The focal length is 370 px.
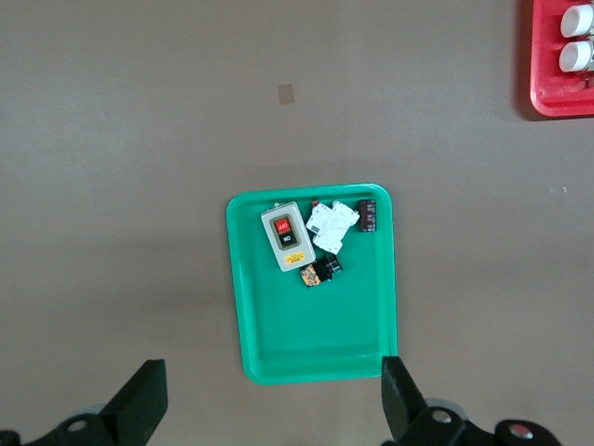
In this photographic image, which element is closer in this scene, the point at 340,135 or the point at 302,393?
the point at 340,135

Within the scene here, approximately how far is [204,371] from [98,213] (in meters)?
0.331

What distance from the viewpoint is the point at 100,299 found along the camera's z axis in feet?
2.071

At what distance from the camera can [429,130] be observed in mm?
586

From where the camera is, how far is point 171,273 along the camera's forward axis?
62.4 centimetres

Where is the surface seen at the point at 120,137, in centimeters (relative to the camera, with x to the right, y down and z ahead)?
(-28.5, -13.8, 58.9)

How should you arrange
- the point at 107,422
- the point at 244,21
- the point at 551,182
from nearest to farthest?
the point at 107,422
the point at 244,21
the point at 551,182

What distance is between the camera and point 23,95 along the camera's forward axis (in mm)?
580

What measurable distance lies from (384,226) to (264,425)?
1.408ft

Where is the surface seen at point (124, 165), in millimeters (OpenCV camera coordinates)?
(-282, -95, 596)

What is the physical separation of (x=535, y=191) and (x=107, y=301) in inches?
29.61

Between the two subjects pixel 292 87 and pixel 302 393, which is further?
pixel 302 393

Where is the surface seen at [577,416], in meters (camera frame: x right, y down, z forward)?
(0.519, 0.357, 0.663)

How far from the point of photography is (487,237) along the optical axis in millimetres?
612

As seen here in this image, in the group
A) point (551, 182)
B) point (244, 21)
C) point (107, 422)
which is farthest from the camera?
point (551, 182)

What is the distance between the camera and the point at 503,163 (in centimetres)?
59.3

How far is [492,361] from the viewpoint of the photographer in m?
0.647

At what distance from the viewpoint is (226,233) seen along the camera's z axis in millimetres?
613

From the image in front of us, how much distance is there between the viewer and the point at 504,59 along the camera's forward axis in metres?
0.569

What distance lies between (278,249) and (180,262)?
0.179 meters

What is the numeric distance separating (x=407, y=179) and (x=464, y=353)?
1.086ft

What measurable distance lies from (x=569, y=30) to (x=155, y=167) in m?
0.675
